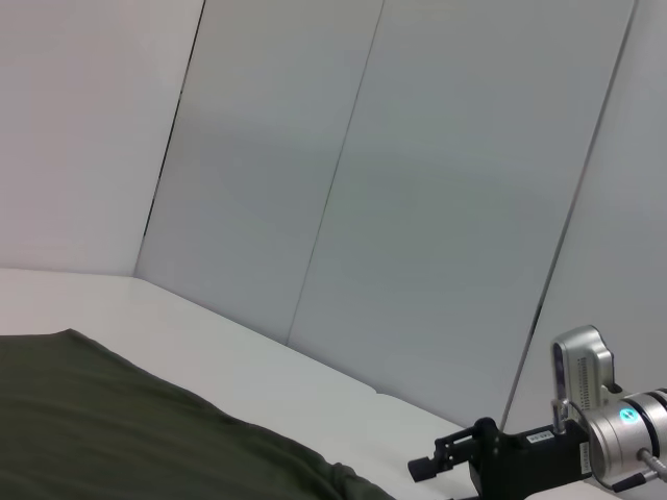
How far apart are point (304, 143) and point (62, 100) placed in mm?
390

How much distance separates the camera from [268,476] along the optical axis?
565 mm

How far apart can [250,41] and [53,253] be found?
50.2 cm

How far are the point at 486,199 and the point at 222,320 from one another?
0.493 meters

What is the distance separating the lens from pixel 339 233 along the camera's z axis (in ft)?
3.379

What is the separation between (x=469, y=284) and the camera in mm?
915

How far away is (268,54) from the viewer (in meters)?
1.115

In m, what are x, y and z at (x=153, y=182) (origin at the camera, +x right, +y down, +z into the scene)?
(-0.328, -0.136, 1.210)

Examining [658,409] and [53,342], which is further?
[53,342]

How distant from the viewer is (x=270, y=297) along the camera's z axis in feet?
3.581

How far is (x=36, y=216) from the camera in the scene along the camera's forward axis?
1.038 m

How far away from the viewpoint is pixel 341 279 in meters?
1.023

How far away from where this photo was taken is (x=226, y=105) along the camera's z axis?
3.778 feet

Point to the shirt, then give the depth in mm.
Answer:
(105, 418), 590 mm

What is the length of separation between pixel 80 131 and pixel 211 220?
261 millimetres

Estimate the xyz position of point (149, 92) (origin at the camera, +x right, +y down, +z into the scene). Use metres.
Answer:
(-0.316, -0.290, 1.141)

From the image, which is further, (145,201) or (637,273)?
(145,201)
